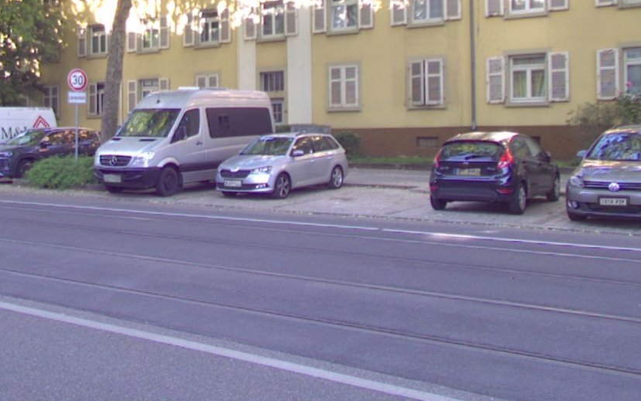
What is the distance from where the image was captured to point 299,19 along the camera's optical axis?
3112 cm

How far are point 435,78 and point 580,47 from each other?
479 cm

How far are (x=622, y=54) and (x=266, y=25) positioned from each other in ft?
44.9

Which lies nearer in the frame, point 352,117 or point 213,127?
point 213,127

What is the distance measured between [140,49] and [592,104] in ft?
65.1

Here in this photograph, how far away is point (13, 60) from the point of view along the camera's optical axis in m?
35.8

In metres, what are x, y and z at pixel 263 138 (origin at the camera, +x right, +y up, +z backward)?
(-1.40, 1.47, -19.06)

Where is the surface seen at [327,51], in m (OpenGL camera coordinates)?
(0.24, 5.77, -30.74)

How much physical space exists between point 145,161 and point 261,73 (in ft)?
50.2

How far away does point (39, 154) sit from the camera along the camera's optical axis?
2233cm

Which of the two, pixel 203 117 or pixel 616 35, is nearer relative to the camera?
pixel 203 117

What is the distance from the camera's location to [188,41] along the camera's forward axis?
3401cm

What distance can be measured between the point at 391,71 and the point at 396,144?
104 inches

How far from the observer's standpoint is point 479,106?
28.1 meters

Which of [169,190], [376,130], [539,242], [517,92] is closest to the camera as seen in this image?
[539,242]

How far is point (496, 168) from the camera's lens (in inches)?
574

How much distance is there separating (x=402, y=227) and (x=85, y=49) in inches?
1142

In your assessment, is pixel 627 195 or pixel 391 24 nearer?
pixel 627 195

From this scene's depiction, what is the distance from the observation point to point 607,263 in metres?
8.89

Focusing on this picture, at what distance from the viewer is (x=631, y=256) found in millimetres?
9435

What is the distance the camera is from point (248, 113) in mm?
20981

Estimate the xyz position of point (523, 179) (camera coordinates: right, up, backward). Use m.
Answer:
(3.58, 0.41, -14.72)

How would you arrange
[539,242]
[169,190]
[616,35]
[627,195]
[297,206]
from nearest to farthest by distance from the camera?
[539,242]
[627,195]
[297,206]
[169,190]
[616,35]
